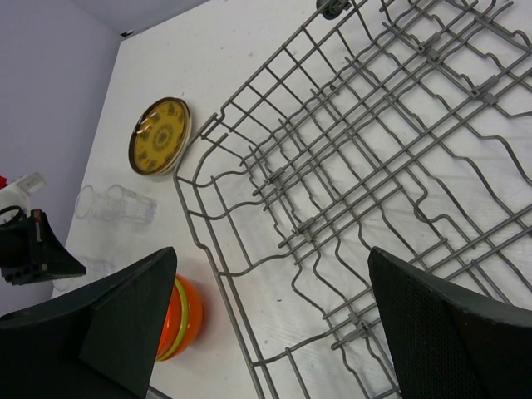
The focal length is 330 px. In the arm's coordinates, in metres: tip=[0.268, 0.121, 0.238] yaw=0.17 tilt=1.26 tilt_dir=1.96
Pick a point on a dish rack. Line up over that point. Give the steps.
Dish rack: at (364, 139)
Where the gripper would land: (399, 279)
Gap right in the picture: about -0.020 m
Gap up in the picture: about 0.161 m
Picture right, in the arm's axes = (cos(yaw), sin(yaw)) = (cos(0.17), sin(0.17)) = (0.986, 0.169)
Picture up, in the arm's axes = (-sin(yaw), cos(yaw)) = (-0.169, 0.986)
Move = gap right * picture right + gap up * picture up = -0.020 * (0.986, 0.169) + 0.161 * (-0.169, 0.986) = (-0.047, 0.155) m
Target = tip + move = (0.268, 0.121) + (-0.047, 0.155) = (0.221, 0.276) m
Length of the move = sqrt((-0.047)^2 + 0.155^2) = 0.162 m
Already lined up (within 0.02 m)? 0.162 >= 0.02, so no
